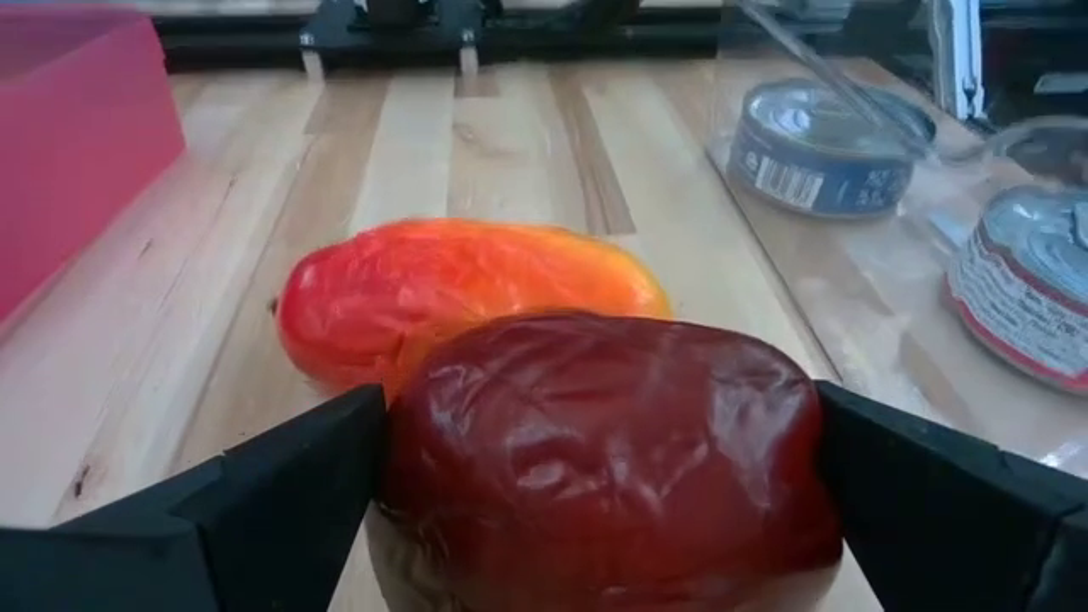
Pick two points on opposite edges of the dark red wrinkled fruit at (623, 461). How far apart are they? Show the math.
True span ≈ 7.1 cm
Edge pixels: (385, 461), (816, 461)
Span in the image = 816 - 385 = 431 px
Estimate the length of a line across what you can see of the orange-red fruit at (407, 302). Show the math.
True span ≈ 9.9 cm
Edge pixels: (279, 337), (616, 247)
Span in the image = sqrt((616 - 279)^2 + (337 - 247)^2) = 349 px
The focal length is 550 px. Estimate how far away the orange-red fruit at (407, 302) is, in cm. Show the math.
Distance from the camera = focal length * true span / span in the image = 550 * 9.9 / 349 = 15.6 cm
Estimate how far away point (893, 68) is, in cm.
39.8
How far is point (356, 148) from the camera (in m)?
0.307
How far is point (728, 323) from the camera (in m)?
0.208
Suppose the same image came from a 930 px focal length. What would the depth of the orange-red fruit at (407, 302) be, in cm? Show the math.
Distance from the camera = focal length * true span / span in the image = 930 * 9.9 / 349 = 26.4 cm
